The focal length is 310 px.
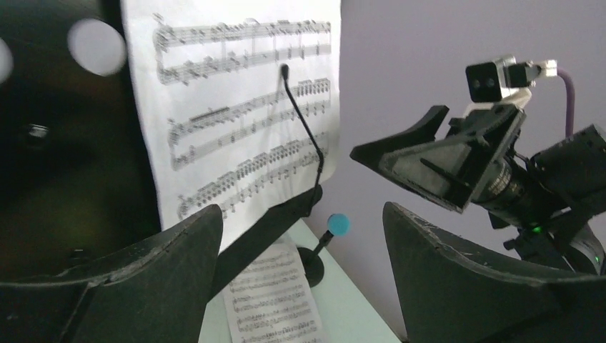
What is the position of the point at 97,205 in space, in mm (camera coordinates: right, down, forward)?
(-102, 16, 150)

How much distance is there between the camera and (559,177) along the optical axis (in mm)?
287

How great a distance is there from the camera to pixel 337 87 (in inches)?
12.16

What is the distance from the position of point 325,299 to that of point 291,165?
1.941ft

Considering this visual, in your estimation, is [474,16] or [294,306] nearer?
[474,16]

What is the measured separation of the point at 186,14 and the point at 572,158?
0.337m

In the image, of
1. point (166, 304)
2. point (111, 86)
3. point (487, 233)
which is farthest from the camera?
point (487, 233)

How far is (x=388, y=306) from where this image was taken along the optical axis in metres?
0.846

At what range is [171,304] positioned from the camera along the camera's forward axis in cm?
9.3

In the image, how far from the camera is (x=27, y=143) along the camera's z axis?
0.120 meters

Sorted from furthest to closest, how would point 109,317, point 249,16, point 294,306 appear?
point 294,306 → point 249,16 → point 109,317

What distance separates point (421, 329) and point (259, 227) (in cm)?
18.2

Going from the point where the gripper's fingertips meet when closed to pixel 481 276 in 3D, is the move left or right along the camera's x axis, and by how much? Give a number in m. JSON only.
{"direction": "right", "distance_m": 0.040}

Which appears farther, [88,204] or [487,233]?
[487,233]

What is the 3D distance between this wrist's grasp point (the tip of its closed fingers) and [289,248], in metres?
0.710

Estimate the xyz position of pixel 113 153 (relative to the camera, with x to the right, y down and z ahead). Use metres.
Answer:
(-0.094, -0.009, 0.150)

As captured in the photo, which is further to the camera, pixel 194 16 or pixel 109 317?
pixel 194 16

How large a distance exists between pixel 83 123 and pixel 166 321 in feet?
0.321

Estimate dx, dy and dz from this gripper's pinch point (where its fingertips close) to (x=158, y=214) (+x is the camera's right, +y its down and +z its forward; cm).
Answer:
(-8.6, 0.8, 3.4)

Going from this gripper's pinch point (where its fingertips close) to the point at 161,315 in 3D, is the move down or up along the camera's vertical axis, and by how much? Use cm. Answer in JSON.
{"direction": "down", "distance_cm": 2.3}

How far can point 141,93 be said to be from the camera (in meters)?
0.149

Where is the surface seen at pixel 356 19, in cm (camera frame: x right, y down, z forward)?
(12.2, -36.0, 72.0)

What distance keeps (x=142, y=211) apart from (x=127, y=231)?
1.3 centimetres

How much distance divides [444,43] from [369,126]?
0.243 m

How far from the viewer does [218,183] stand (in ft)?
0.726

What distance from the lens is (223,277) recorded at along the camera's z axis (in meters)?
0.220

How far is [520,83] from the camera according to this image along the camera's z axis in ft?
0.941
